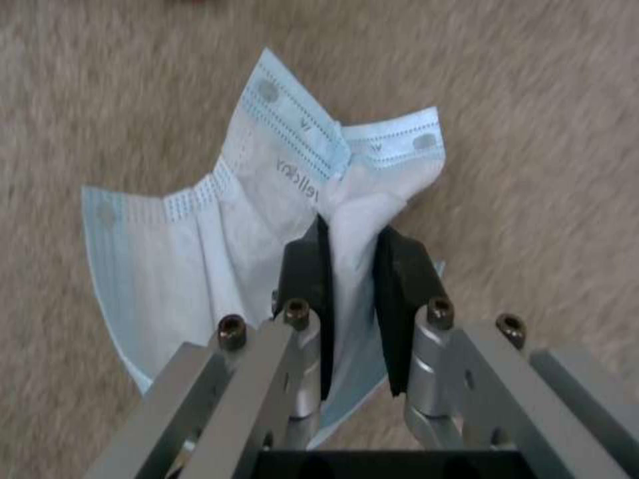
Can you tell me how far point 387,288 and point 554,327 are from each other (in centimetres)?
6.7

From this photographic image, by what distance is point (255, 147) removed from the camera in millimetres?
129

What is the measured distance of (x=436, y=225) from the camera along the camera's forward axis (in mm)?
123

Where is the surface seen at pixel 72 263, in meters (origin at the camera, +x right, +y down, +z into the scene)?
(-0.099, 0.007, 0.129)

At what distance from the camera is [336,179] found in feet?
0.41

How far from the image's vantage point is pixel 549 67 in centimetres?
12.7

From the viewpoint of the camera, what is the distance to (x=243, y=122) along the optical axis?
0.13 m

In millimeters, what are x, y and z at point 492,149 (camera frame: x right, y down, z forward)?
(67, -26, 125)

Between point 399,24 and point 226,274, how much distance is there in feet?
0.34

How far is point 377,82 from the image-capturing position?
13.0cm

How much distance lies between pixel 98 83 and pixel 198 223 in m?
0.07

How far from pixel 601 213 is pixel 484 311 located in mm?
52

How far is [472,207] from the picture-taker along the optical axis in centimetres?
12.3

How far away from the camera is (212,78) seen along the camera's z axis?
0.13 metres

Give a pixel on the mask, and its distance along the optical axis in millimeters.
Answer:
[219, 225], 126 millimeters
